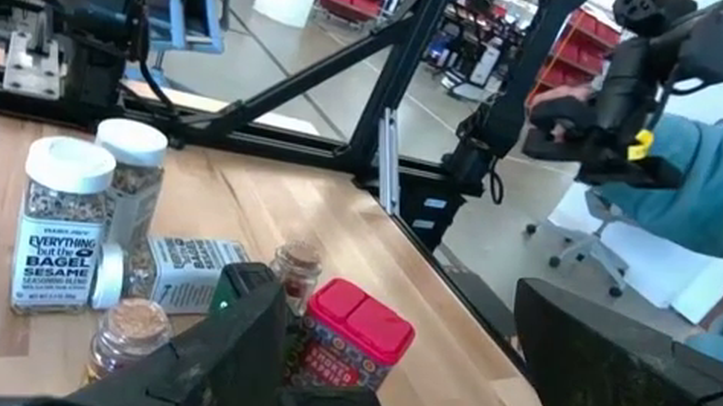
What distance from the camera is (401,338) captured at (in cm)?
30.7

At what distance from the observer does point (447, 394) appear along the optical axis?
0.409 m

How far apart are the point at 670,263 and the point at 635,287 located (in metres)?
0.250

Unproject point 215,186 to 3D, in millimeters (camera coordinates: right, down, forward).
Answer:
(-162, -18, 544)

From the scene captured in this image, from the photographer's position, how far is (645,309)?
9.462 feet

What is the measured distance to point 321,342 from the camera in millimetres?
308

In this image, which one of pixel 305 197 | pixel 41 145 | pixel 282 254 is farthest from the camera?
pixel 305 197

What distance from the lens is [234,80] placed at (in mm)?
2952

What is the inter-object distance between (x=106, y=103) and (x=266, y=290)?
51.6 centimetres

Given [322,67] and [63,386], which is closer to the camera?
[63,386]

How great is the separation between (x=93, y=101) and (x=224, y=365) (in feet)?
1.770

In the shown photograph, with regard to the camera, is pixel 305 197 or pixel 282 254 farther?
pixel 305 197

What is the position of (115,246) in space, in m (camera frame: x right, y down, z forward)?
(-0.164, 0.029, 0.322)

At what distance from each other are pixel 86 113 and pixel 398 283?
1.251 ft

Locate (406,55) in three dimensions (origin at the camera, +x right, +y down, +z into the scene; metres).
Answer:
(0.060, -0.197, 0.669)

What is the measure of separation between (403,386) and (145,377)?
0.360 meters

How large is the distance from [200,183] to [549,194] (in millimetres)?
3958

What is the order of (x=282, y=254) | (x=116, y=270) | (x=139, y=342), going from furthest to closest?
(x=282, y=254) → (x=116, y=270) → (x=139, y=342)

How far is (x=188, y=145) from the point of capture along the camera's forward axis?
1.973 feet

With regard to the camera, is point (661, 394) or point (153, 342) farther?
point (153, 342)

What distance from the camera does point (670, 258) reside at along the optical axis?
2932 millimetres

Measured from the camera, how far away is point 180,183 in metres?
0.519

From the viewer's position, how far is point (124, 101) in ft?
1.866
